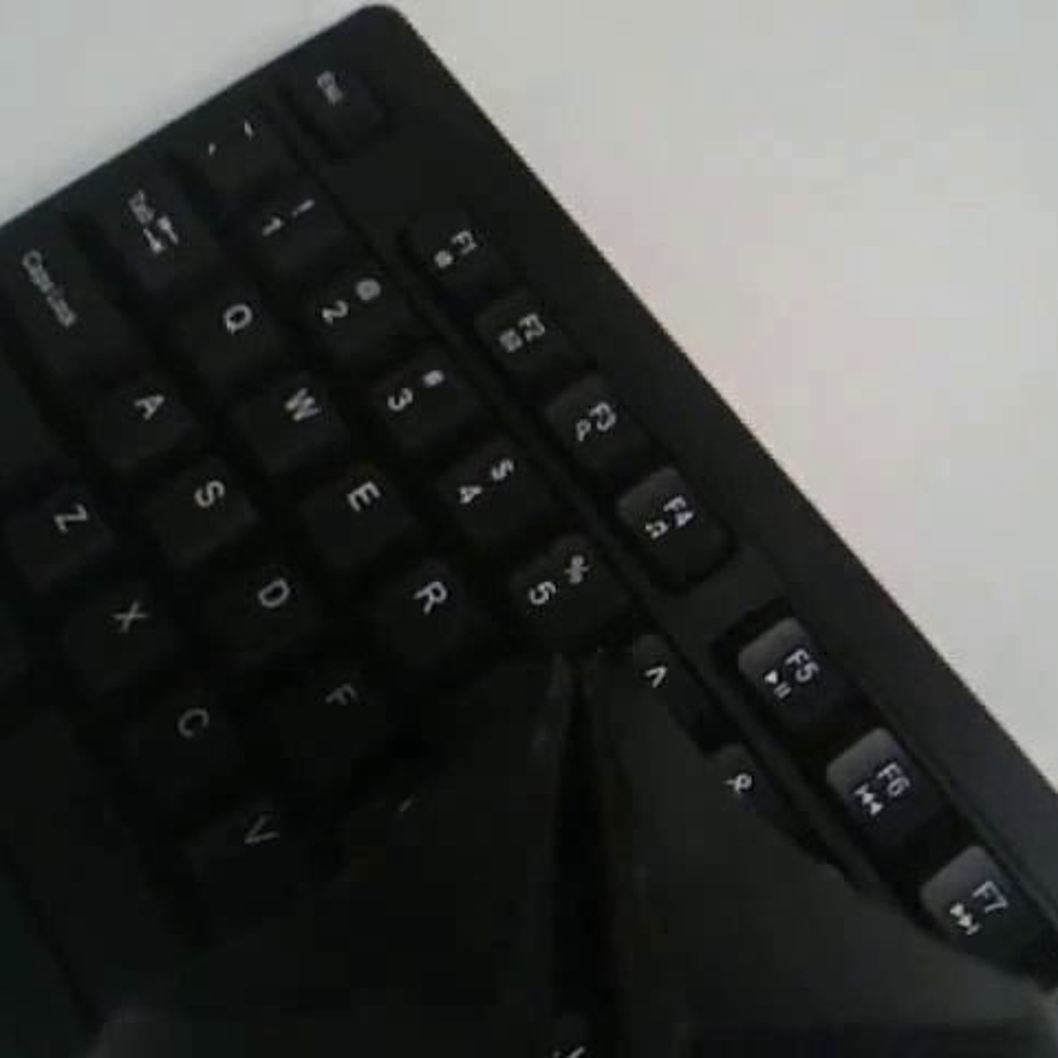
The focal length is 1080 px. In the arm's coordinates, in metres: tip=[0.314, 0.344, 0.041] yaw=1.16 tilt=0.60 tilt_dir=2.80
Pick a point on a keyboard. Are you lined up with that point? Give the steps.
Keyboard: pixel (289, 428)
Going straight down, the gripper lands at: (576, 781)
Offset right in the picture ≈ -0.046 m
Offset up in the picture ≈ 0.052 m
Picture right, in the arm's axes = (cos(yaw), sin(yaw)) = (cos(1.16), sin(1.16)) = (0.399, 0.917)
Picture up, in the arm's axes = (-sin(yaw), cos(yaw)) = (-0.917, 0.399)
Move = offset right × picture right + offset up × picture up = -0.046 × (0.399, 0.917) + 0.052 × (-0.917, 0.399) = (-0.066, -0.021) m
New position = tip + move = (0.314, 0.344) + (-0.066, -0.021) = (0.248, 0.323) m
Distance to move = √((-0.066)² + (-0.021)²) = 0.069 m
Lined up (within 0.02 m)? 0.069 ≥ 0.02, so no
